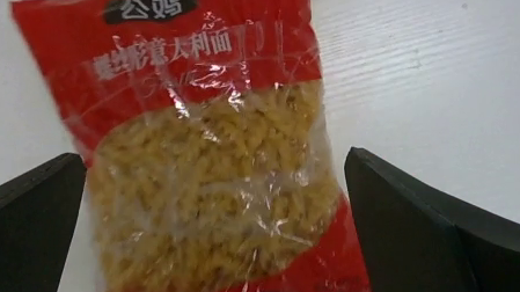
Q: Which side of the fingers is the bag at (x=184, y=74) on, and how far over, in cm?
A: 1.7 centimeters left
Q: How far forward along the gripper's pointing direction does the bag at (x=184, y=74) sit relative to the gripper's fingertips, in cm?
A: 7.6 centimeters
